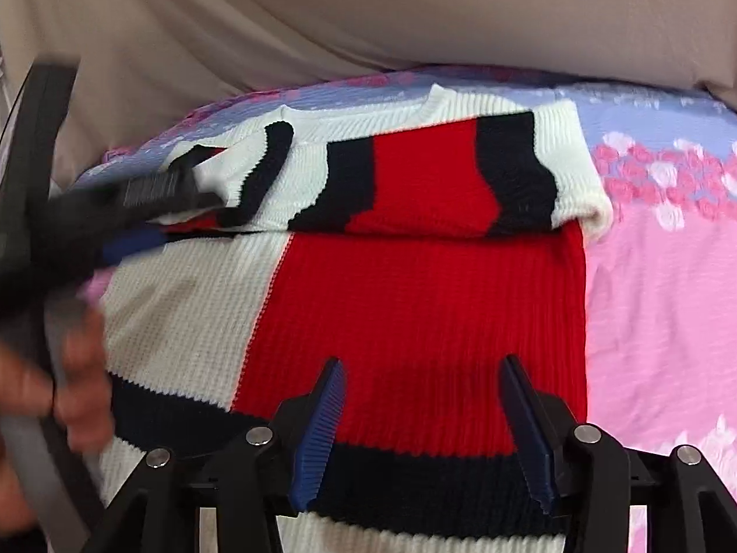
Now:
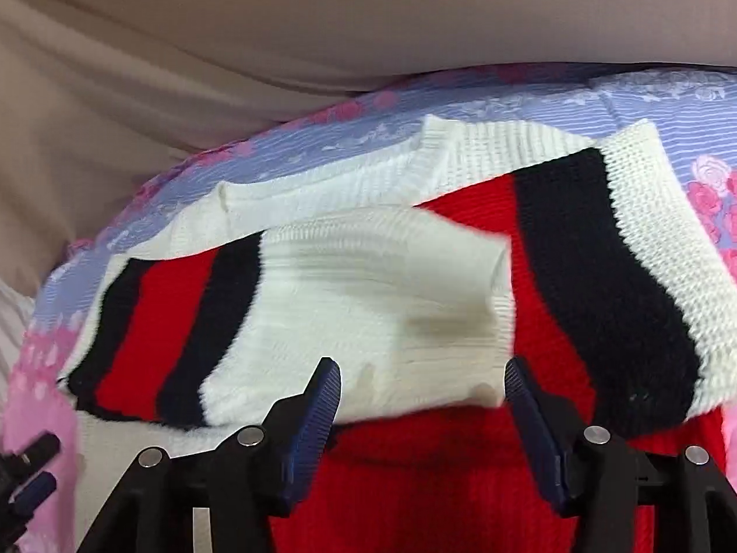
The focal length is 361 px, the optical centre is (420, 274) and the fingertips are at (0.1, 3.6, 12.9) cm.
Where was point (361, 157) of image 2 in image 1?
[386, 104]
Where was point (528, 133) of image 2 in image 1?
[494, 102]
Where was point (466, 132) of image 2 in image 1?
[456, 97]
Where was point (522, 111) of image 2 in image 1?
[498, 94]
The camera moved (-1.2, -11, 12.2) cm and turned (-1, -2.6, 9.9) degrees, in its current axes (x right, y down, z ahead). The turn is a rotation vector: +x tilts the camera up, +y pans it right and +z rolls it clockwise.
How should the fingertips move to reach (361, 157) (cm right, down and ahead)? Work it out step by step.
Match in image 1: (386, 104)
Lens distortion: too large to triangulate
Depth by eye ≈ 27.6 cm
Right of the camera ≈ -4.8 cm
Down from the camera ≈ -9.4 cm
From the fingertips = (right, down, depth) − fingertips = (-4.8, -9.4, 27.6) − (0.1, 3.6, 12.9) = (-4.9, -13.0, 14.7) cm
Is that point where the fingertips would close? no
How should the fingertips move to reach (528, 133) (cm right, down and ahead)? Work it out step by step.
Match in image 1: (494, 102)
Lens distortion: too large to triangulate
Depth by eye ≈ 22.7 cm
Right of the camera ≈ 7.4 cm
Down from the camera ≈ -9.7 cm
From the fingertips = (right, down, depth) − fingertips = (7.4, -9.7, 22.7) − (0.1, 3.6, 12.9) = (7.3, -13.3, 9.8) cm
Is that point where the fingertips would close? no
